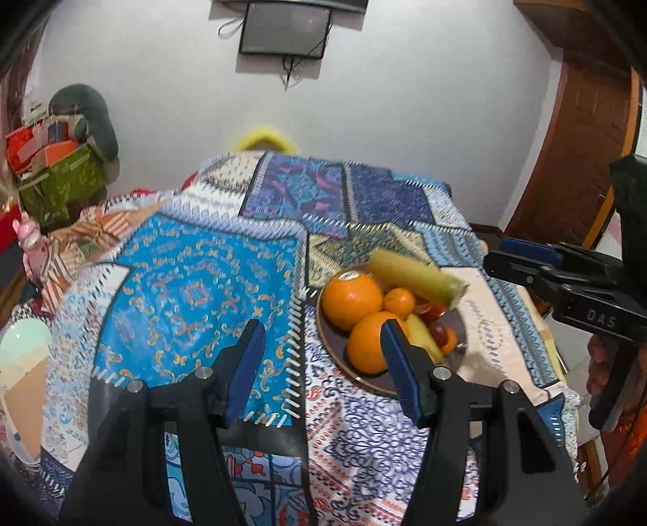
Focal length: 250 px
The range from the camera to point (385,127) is 123.6cm.
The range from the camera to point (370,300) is 24.9cm.
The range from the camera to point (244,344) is 9.4cm.
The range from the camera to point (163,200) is 60.3cm.
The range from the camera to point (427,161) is 142.2cm.
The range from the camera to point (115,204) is 58.1cm.
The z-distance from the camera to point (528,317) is 34.4cm.
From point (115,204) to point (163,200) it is 20.9cm.
